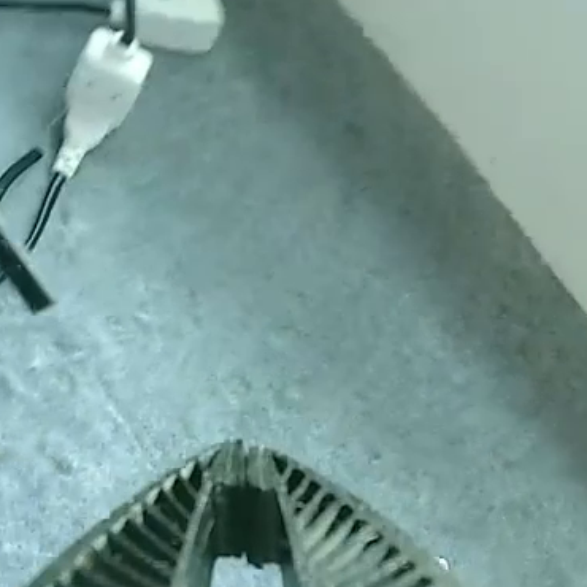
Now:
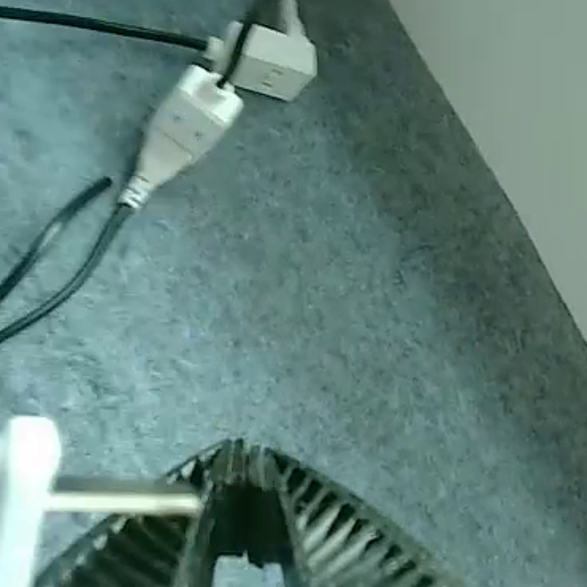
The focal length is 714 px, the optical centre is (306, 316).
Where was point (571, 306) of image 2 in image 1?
[520, 222]
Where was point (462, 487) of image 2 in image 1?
[434, 406]
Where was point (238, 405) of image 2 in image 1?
[203, 350]
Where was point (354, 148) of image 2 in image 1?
[284, 95]
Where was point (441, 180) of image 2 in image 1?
[376, 117]
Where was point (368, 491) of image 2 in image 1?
[343, 417]
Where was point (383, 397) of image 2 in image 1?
[347, 328]
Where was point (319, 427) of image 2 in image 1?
[286, 362]
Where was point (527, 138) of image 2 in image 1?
[451, 62]
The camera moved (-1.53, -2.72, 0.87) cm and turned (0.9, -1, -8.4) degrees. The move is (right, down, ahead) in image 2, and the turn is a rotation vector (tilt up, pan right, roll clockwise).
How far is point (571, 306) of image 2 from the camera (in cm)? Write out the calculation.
In image 1: (520, 222)
Lens distortion: small
With the camera's turn undone = (520, 222) rotated by (-0.9, 1, 8.4) degrees = (544, 266)
Parallax in y = 266 - 306 = -40 px
Pixels from centre = 266 - 316 = -50 px
Depth = (focal length * move down - pixels from centre * move ahead) / parallax = (714 * (-2.72) - (-50) * 0.87) / (-40) = (-1942.08 - (-43.5)) / (-40) = -1898.58 / (-40) = 47.5 cm
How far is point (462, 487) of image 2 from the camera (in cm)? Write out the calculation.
In image 1: (434, 406)
Lens distortion: small
With the camera's turn undone = (434, 406) rotated by (-0.9, 1, 8.4) degrees = (432, 436)
Parallax in y = 436 - 487 = -51 px
Pixels from centre = 436 - 316 = 120 px
Depth = (focal length * move down - pixels from centre * move ahead) / parallax = (714 * (-2.72) - 120 * 0.87) / (-51) = (-1942.08 - 104.4) / (-51) = -2046.48 / (-51) = 40.1 cm
